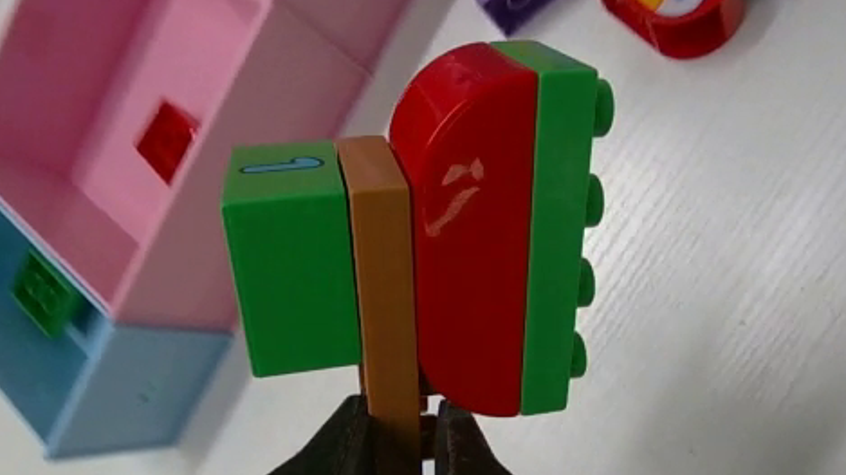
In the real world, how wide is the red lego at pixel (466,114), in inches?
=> 0.8 in.
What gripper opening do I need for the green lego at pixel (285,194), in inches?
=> 0.7 in.
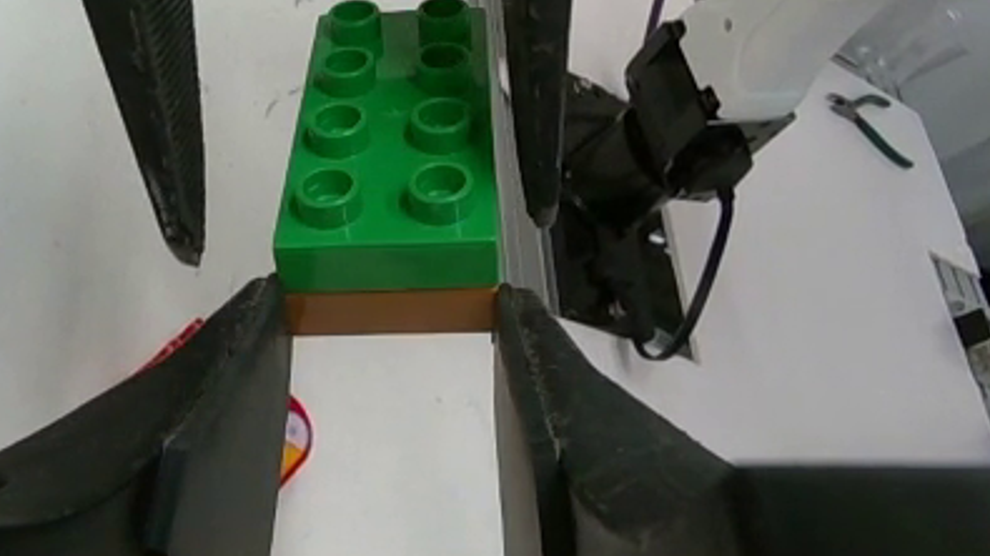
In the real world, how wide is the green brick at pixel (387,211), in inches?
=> 1.2 in.
